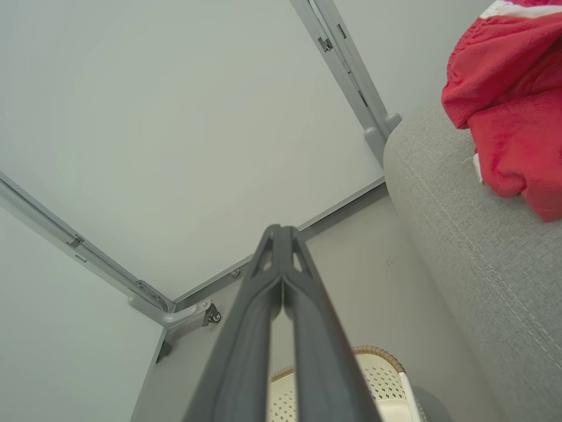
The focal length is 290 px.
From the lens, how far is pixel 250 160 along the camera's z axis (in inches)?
32.91

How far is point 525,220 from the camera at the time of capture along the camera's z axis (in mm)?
232

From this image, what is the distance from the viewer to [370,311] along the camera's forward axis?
2.184ft

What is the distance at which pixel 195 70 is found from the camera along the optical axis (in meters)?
0.708

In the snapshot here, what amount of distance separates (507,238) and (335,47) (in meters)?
0.626

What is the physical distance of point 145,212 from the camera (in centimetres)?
91.2

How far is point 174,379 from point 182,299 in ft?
0.964

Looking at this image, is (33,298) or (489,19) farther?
(33,298)

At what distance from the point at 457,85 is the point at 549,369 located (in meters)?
0.227

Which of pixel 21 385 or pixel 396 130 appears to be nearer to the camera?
pixel 396 130

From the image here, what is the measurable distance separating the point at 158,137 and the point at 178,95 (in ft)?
0.435

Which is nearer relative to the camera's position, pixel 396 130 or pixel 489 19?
pixel 489 19

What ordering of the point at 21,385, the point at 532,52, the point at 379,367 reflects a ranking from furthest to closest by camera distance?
the point at 21,385, the point at 379,367, the point at 532,52

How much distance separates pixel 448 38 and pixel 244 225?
753 mm

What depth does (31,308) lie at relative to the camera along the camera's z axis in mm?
685

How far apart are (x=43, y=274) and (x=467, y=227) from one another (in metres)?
0.969

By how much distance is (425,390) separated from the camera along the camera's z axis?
49.1 cm

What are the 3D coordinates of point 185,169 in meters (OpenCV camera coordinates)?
(-0.286, -0.125, 0.843)

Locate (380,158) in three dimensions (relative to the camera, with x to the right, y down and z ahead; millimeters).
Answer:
(288, -152, 837)

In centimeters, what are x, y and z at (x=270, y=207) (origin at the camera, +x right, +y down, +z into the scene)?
(-3.3, -1.0, 92.0)

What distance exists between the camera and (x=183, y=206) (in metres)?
0.908

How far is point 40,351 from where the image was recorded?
0.656 metres

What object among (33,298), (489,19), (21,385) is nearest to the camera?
(489,19)
